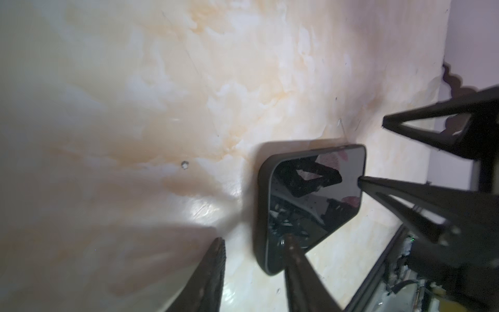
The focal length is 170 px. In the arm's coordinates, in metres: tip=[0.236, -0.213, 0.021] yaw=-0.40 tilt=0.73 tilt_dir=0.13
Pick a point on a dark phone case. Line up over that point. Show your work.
Dark phone case: pixel (262, 216)
Where the gripper would land: (236, 236)
Offset right in the picture ≈ 0.014 m
Offset up in the picture ≈ 0.010 m
Picture right, in the arm's axes = (cos(yaw), sin(yaw)) = (cos(-0.40), sin(-0.40)) = (0.921, -0.389)
Picture up, in the arm's axes = (-sin(yaw), cos(yaw)) = (0.389, 0.921)
Move = offset right × picture right + offset up × picture up = 0.014 × (0.921, -0.389) + 0.010 × (0.389, 0.921) = (0.017, 0.004) m
New position = tip + move = (0.236, -0.213) + (0.017, 0.004) = (0.253, -0.209) m
Length of the move = √(0.017² + 0.004²) = 0.017 m
Lined up already (within 0.02 m)? 0.017 < 0.02, so yes
